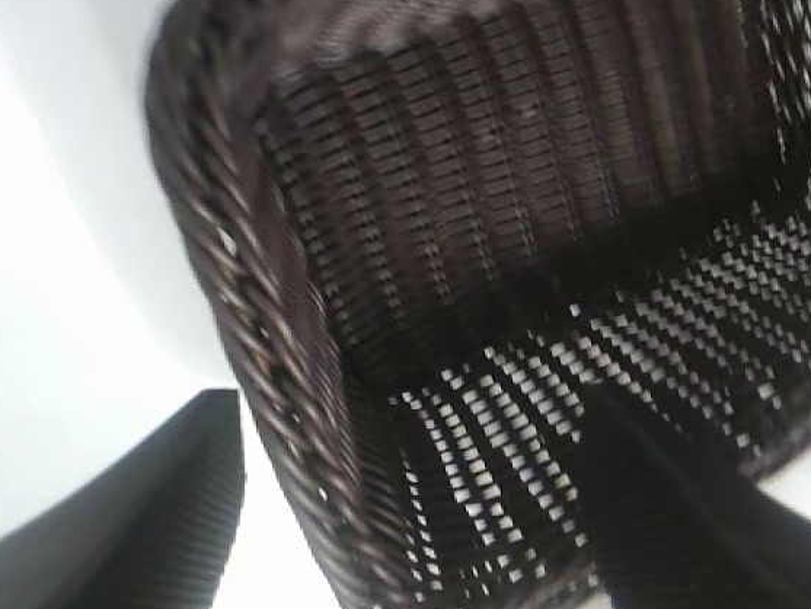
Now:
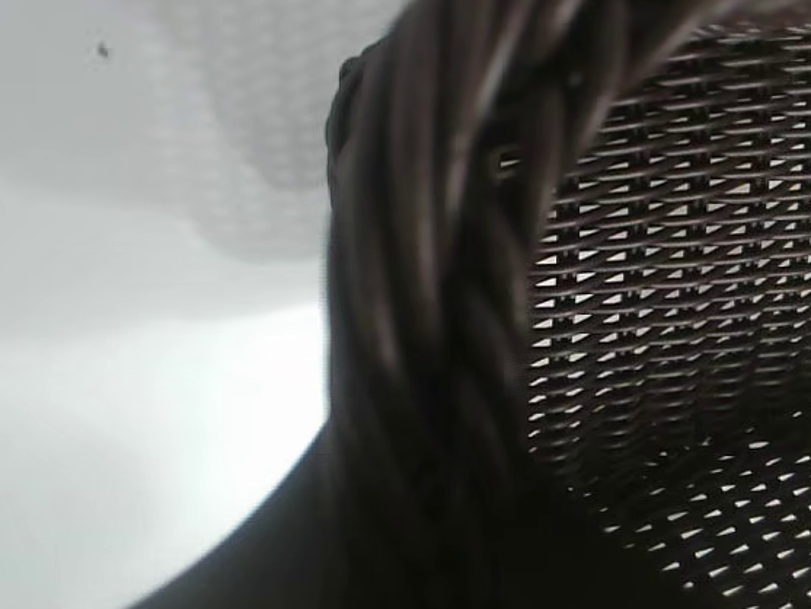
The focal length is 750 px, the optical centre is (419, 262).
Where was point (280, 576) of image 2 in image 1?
on the gripper
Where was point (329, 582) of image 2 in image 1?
on the gripper
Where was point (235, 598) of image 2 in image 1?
on the gripper
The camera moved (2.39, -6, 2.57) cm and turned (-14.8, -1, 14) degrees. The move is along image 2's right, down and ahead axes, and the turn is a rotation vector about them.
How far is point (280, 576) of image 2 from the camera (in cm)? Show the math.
Same point in image 1: it moves with the camera, so can't triangulate
Depth ~ 6.8 cm
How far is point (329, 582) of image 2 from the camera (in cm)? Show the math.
Same point in image 1: it moves with the camera, so can't triangulate
Depth ~ 6.7 cm
